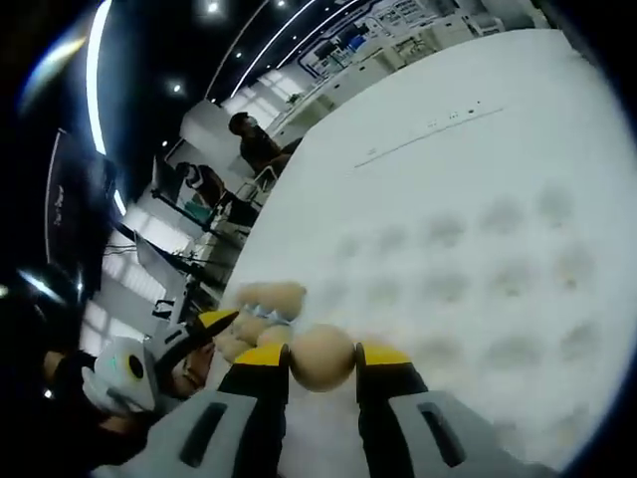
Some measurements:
Q1. What's the length of the vector from point x=352, y=203 to point x=256, y=101 in inches? Just the number.
A1. 229.8

Q2. How far off is point x=278, y=107 from point x=262, y=296 in inches? Just the number.
A2. 234.4

Q3. Give me the direct distance from point x=499, y=214 to point x=432, y=191. Use inches. Just the number.
A3. 4.1

